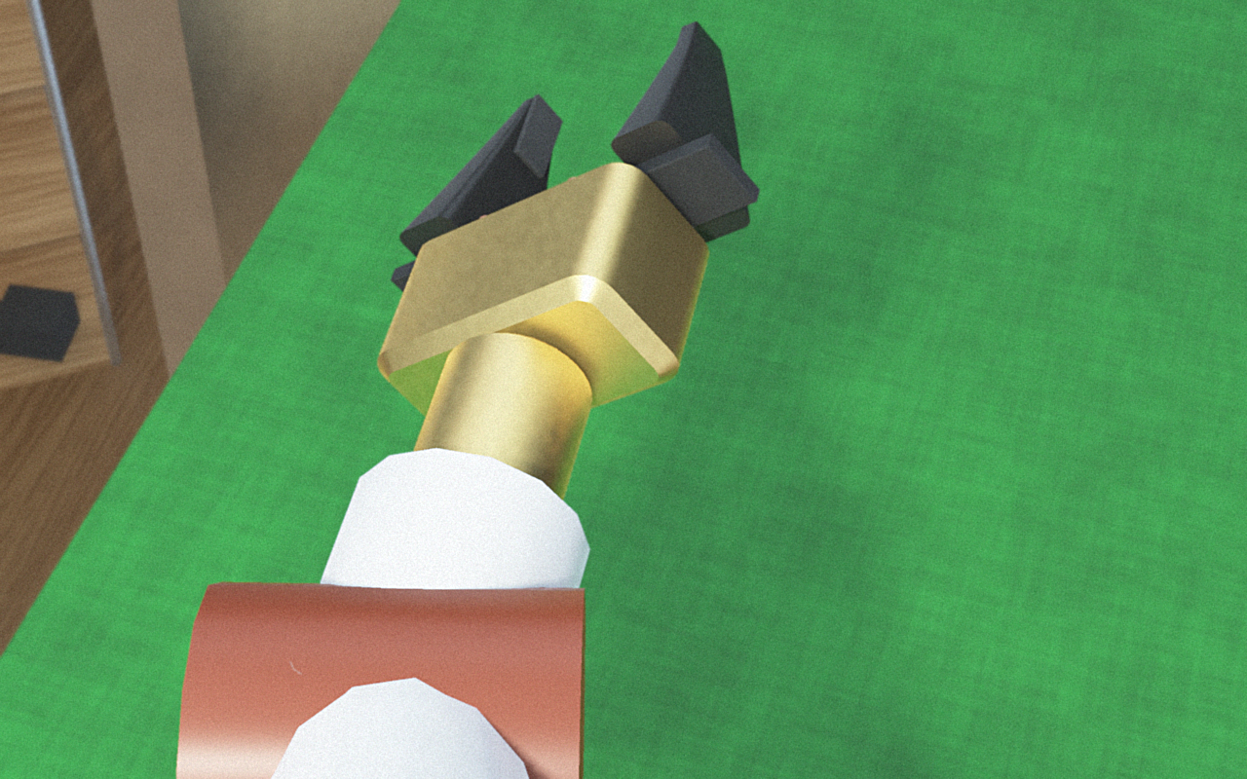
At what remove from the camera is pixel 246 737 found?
0.495m

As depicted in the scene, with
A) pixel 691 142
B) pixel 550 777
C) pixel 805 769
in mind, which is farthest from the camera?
pixel 805 769

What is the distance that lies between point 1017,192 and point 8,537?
51.30 inches

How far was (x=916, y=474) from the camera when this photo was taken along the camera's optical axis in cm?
100.4

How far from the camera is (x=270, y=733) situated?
1.625 ft

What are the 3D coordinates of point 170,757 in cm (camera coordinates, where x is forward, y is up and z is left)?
(90.0, -14.9, 18.3)

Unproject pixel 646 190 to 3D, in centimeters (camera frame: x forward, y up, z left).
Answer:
(61.2, 5.5, -0.6)

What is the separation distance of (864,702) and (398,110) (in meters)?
0.428

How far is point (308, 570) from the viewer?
96.4 centimetres

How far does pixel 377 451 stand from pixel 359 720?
0.532 m

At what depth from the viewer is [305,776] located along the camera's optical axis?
0.470 metres

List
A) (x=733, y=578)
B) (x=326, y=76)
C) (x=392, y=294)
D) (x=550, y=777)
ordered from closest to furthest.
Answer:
(x=550, y=777) → (x=733, y=578) → (x=392, y=294) → (x=326, y=76)

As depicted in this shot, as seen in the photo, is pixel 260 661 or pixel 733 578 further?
pixel 733 578

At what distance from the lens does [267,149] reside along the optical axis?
6.047 feet

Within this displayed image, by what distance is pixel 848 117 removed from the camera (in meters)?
1.167

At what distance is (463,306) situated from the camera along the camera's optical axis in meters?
0.613

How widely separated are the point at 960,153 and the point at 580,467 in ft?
0.947

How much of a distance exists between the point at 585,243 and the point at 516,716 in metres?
0.148

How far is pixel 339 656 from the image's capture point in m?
0.504

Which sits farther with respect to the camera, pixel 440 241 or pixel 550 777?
pixel 440 241

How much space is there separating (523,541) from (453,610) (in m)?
0.035

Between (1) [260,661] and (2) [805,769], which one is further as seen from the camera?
(2) [805,769]

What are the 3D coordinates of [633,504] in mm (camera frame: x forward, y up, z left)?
(991, -51, -5)
